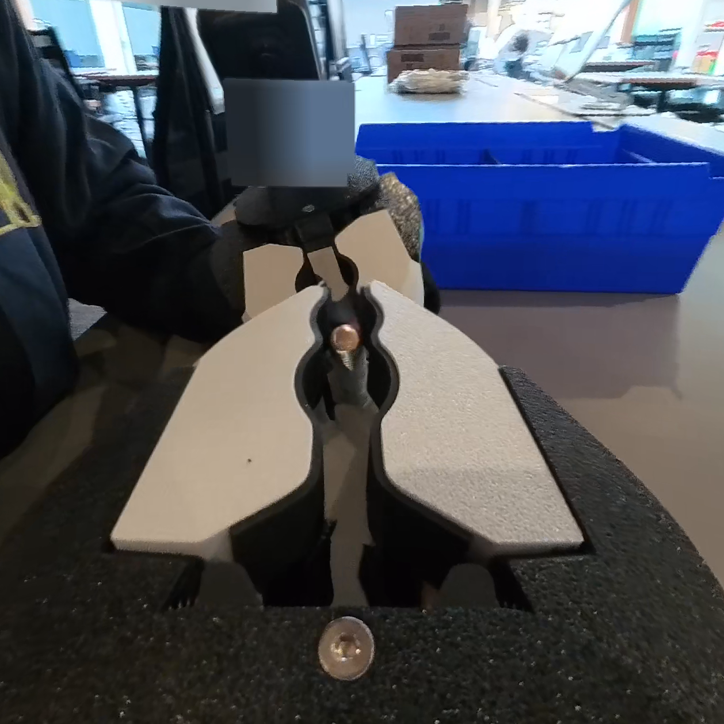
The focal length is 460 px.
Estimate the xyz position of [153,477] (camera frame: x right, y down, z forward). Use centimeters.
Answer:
(-3.2, 1.7, 7.2)

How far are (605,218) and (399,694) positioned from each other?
1.177 ft

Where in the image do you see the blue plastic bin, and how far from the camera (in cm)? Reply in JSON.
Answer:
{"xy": [565, 218], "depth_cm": 33.4}

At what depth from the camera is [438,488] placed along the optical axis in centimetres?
7.1

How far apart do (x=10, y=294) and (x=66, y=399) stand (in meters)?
0.086

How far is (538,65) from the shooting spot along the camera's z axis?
107.9cm

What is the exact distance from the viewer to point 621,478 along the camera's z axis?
0.073 meters

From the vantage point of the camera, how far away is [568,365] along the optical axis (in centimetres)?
29.6

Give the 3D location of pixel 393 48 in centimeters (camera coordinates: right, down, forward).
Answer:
(12.5, -123.3, 171.7)

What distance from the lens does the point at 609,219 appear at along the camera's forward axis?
0.331 meters

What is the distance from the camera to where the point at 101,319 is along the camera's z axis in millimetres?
348

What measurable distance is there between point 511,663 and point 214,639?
0.031 meters

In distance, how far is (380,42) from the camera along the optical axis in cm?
457.2

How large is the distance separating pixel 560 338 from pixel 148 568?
31.2 centimetres

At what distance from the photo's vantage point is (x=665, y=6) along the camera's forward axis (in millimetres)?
4773
